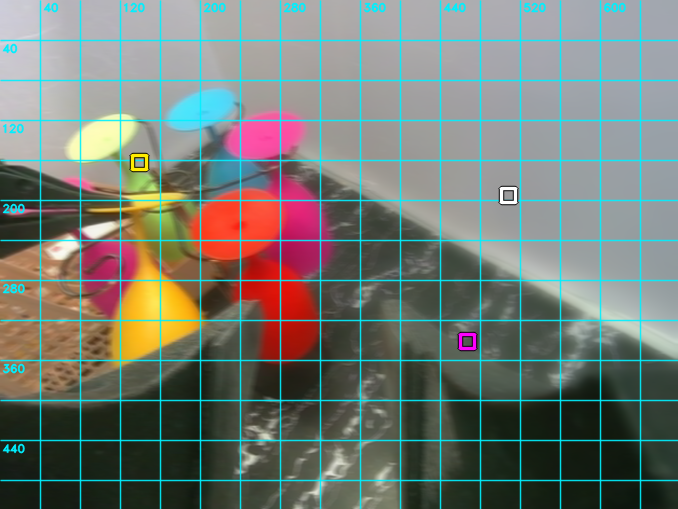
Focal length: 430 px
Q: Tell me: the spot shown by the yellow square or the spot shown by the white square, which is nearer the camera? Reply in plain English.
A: The spot shown by the white square is closer to the camera.
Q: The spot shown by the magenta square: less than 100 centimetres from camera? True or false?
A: True.
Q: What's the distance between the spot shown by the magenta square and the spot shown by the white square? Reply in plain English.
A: My estimate is 22.2 centimetres.
